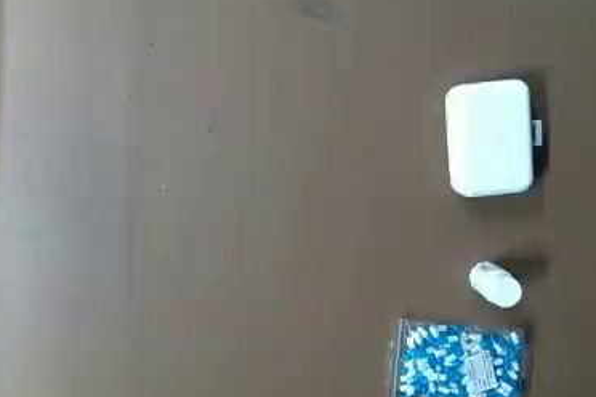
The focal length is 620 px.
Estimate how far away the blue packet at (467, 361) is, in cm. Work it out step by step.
Physical span ≈ 13.7 cm
Endpoints: (394, 361), (526, 361)
Span in pixels = 526 - 394 = 132 px
Depth = focal length * physical span / span in pixels = 620 * 13.7 / 132 = 64.3 cm
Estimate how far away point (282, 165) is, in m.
0.62
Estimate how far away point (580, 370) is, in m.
0.65
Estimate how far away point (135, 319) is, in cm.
64.7
